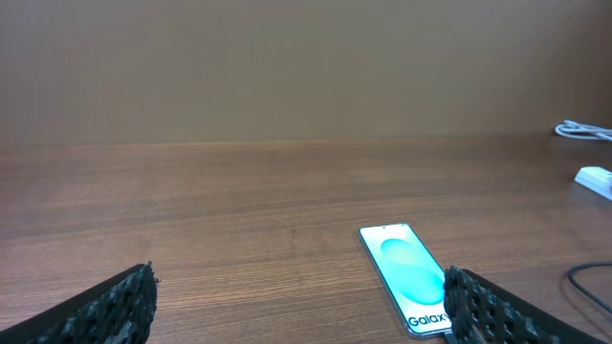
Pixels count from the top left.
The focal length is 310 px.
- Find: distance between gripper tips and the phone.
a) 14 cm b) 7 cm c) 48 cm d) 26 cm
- d
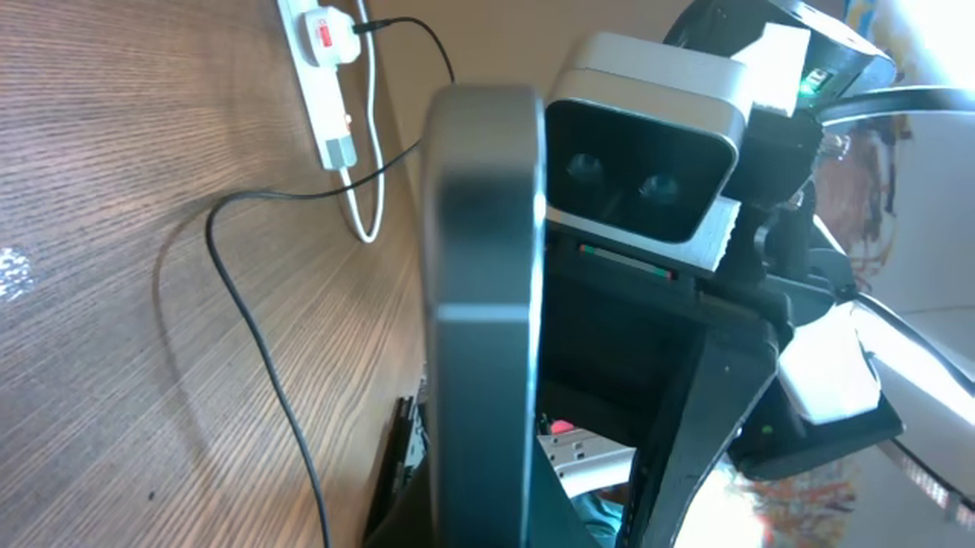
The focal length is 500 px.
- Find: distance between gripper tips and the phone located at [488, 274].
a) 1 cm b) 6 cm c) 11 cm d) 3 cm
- b
